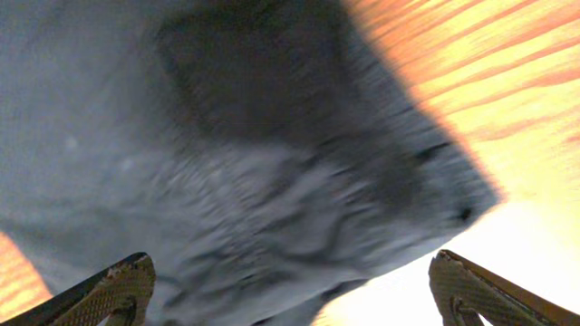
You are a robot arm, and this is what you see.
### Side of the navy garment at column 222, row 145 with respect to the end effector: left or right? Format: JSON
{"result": "left"}

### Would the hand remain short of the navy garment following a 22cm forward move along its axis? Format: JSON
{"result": false}

